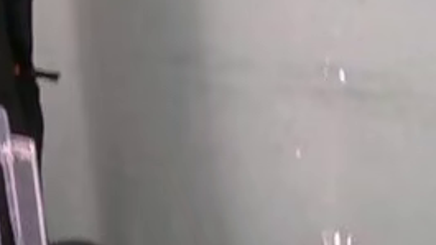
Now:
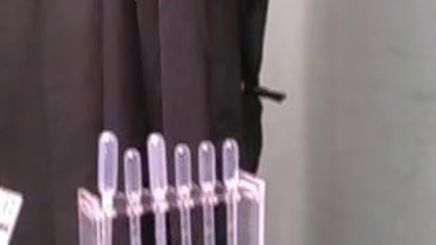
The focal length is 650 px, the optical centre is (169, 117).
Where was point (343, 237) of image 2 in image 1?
[129, 198]
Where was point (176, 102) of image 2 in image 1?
out of view
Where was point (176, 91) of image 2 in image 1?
out of view
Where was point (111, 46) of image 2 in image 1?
out of view
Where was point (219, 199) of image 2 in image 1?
out of view
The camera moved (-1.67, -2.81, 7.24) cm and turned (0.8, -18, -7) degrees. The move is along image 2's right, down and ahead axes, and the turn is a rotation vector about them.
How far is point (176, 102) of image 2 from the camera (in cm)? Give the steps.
In image 1: out of view, so can't triangulate
Depth by eye ~ 96.6 cm
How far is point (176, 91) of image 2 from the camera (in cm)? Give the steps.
In image 1: out of view, so can't triangulate
Depth by eye ~ 96.3 cm
